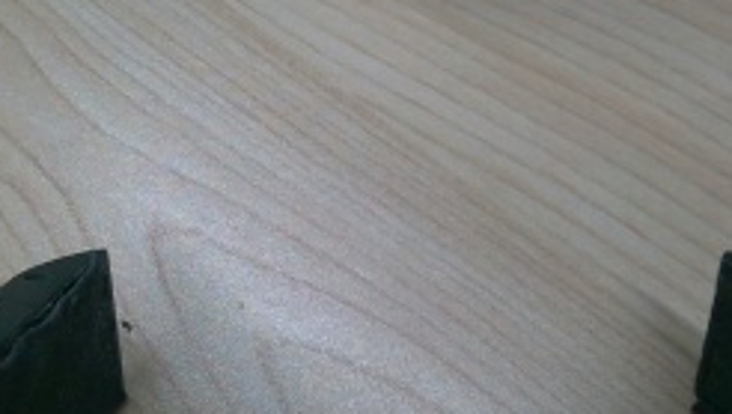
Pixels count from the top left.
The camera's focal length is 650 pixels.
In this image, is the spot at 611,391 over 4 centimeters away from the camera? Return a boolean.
true

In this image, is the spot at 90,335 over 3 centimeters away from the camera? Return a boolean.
true

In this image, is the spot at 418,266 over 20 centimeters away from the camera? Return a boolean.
false

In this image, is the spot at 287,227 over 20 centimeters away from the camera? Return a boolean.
false

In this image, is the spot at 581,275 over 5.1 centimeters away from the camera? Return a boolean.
true

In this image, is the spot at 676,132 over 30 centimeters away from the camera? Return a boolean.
false

